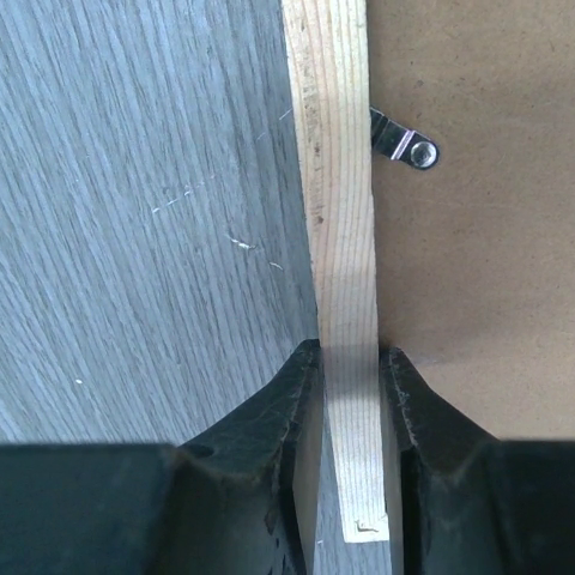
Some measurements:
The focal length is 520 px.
- Is the fingertip distance to the small metal clip at (401, 144) shorter than 14 centimeters?
= Yes
